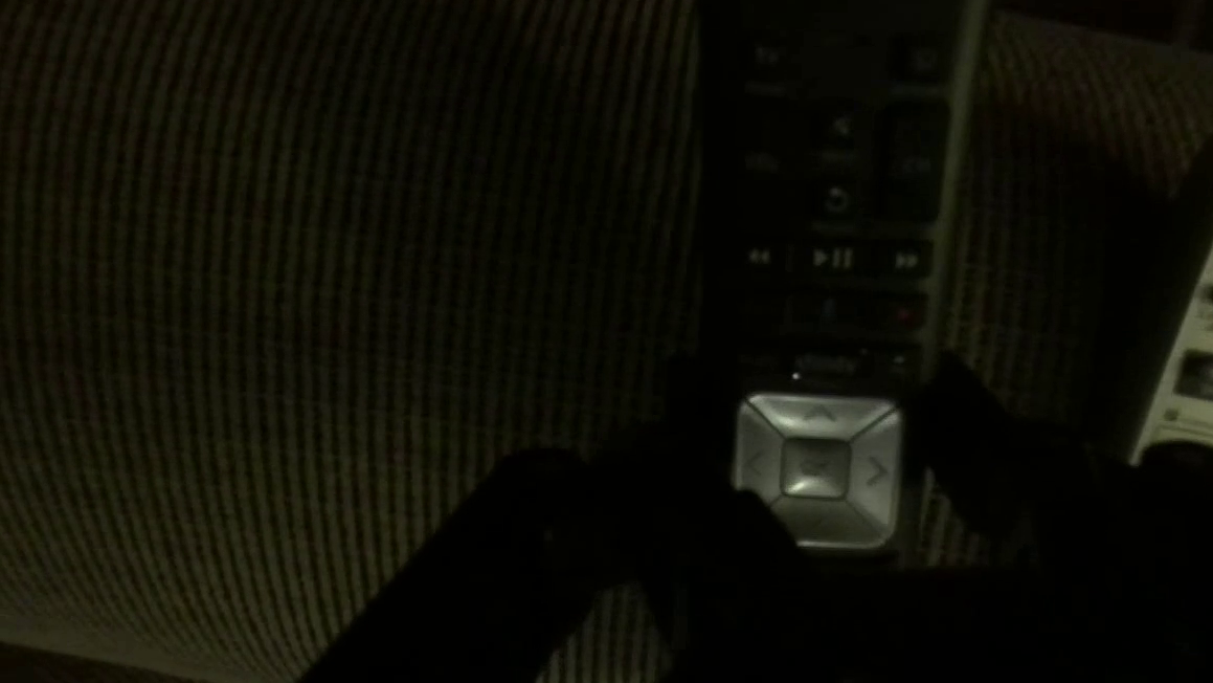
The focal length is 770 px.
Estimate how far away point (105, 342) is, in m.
0.21
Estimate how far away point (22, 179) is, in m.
0.20
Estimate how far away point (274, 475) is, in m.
0.21
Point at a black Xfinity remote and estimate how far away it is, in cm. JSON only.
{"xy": [839, 37], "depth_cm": 12.5}
